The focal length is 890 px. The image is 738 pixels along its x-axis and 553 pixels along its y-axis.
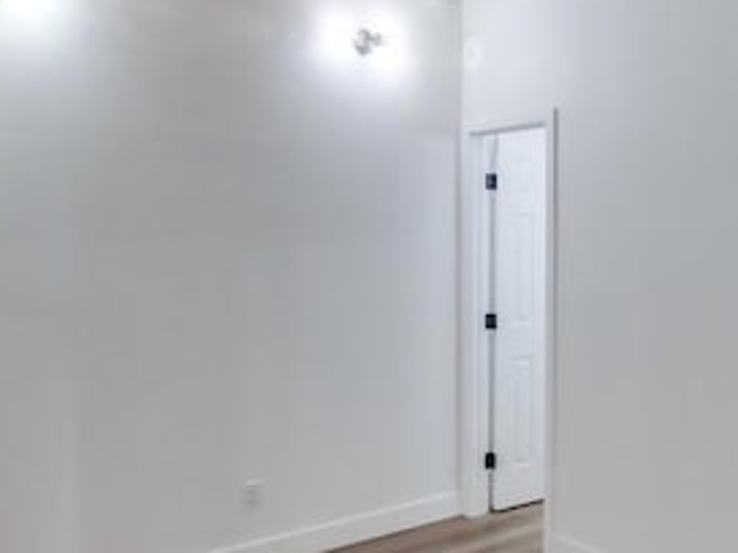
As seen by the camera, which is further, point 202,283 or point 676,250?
point 202,283

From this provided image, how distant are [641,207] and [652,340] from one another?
0.51 metres

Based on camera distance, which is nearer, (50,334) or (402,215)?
(50,334)

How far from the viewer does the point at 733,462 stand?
2977mm

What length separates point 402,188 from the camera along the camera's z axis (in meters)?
4.21

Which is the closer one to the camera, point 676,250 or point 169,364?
point 676,250

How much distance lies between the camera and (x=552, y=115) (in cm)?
374

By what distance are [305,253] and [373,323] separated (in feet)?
1.56

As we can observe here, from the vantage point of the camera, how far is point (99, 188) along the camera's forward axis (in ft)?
11.8

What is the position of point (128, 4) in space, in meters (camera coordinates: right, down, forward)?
(-0.92, -1.07, 3.61)

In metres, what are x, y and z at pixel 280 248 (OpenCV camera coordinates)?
(-0.37, -0.13, 3.94)

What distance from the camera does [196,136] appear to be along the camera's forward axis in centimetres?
375

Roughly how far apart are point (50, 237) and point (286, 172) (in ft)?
3.19

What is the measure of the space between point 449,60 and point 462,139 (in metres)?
0.38

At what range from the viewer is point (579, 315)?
3679 mm

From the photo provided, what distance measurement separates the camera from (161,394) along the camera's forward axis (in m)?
3.74

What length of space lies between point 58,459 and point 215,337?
0.74 metres

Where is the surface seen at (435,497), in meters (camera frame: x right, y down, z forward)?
(0.34, 1.09, 4.41)

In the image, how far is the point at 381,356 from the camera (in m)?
4.21

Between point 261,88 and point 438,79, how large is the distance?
897mm

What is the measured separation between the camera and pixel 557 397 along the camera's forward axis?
151 inches
